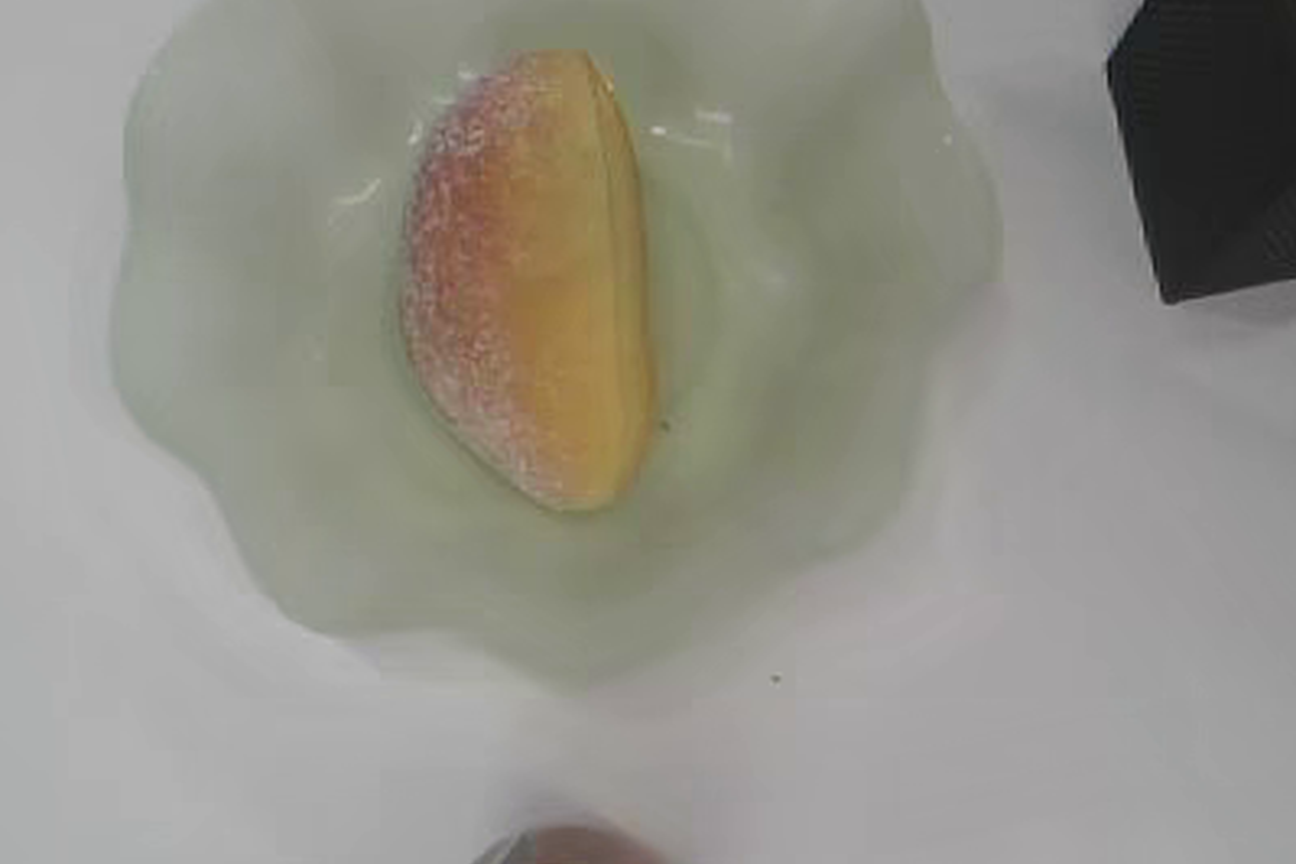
What's the real length of the bread at column 524, row 222, longest dimension? Answer in a sentence.
I make the bread at column 524, row 222 about 10.9 centimetres.
Does the bread at column 524, row 222 fit in 9 centimetres of space side to side? Return a boolean.
True
How far is the bread at column 524, row 222 away from the plate at column 820, row 193? Tell me briefly.
Around 9.0 centimetres.
